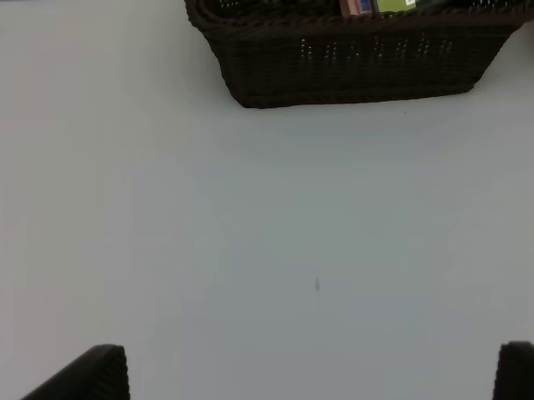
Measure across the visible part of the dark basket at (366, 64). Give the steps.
Actual size ≈ 24.3 cm
Edge pixels: (213, 54), (496, 54)
Size in the image = 496 - 213 = 283 px
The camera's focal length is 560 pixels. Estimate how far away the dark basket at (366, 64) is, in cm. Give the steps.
Distance = focal length × actual size / size in the image = 560 × 24.3 / 283 = 48.1 cm
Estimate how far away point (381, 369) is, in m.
0.376
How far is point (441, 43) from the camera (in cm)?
47.0
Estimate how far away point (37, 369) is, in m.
0.380
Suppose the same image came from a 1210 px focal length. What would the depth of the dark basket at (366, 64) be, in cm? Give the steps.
Distance = focal length × actual size / size in the image = 1210 × 24.3 / 283 = 103.9 cm
